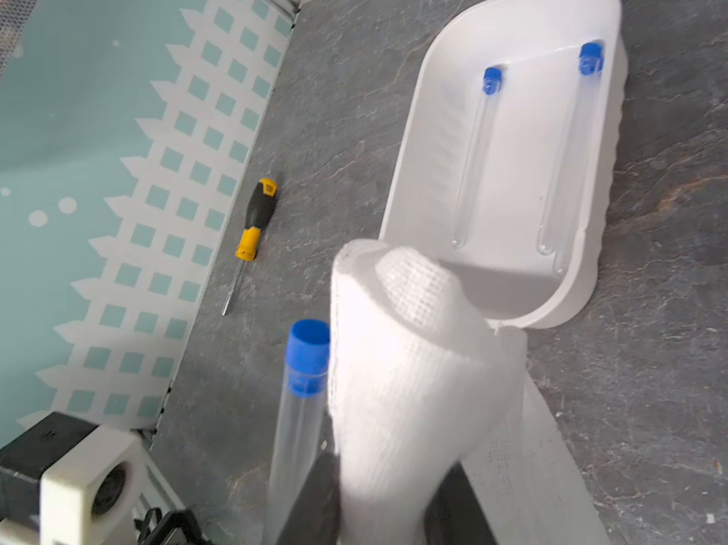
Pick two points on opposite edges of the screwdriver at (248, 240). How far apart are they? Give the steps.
True span ≈ 17.8 cm
Edge pixels: (224, 303), (271, 180)
Apparent span = √((271 − 224)² + (303 − 180)²) = 132 px
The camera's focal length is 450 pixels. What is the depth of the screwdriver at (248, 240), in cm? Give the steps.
Distance from the camera = focal length × true span / apparent span = 450 × 17.8 / 132 = 60.7 cm
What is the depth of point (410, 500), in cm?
7.3
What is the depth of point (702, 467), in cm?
24.6
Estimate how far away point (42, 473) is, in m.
0.173
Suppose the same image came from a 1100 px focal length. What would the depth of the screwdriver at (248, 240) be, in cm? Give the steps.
Distance from the camera = focal length × true span / apparent span = 1100 × 17.8 / 132 = 148.3 cm
